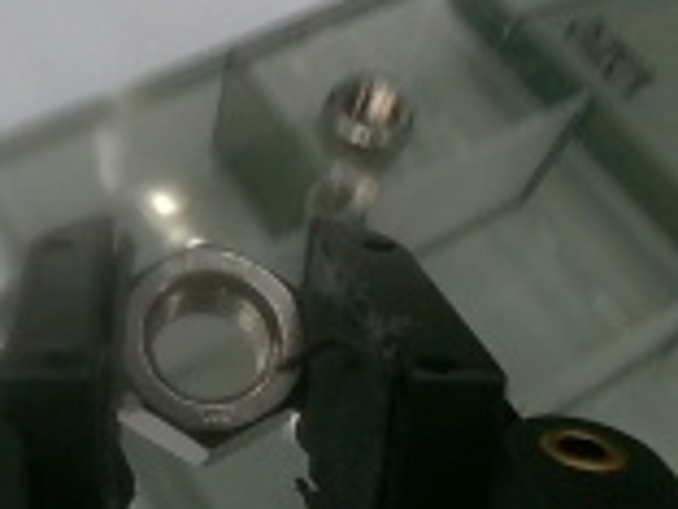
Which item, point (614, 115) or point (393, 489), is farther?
point (614, 115)

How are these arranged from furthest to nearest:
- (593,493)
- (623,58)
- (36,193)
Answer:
1. (623,58)
2. (36,193)
3. (593,493)

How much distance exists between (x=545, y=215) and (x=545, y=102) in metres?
0.030

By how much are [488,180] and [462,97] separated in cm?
4.3

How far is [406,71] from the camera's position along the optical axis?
0.263 m

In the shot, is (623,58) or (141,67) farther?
(623,58)

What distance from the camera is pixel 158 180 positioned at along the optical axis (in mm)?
231

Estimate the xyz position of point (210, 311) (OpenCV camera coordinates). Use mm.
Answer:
(-12, 5, 87)

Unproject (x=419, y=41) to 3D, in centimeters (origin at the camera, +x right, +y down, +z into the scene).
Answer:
(1.9, -5.6, 25.8)

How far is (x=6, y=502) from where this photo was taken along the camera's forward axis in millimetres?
60

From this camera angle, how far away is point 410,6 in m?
0.245

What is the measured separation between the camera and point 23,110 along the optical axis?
24.2 centimetres

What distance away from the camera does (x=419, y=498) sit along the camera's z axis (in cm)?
7.8

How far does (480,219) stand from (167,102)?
0.088 metres

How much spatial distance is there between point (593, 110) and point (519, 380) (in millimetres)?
63

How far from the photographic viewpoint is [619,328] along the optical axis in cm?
24.4

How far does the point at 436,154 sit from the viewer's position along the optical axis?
25.8cm
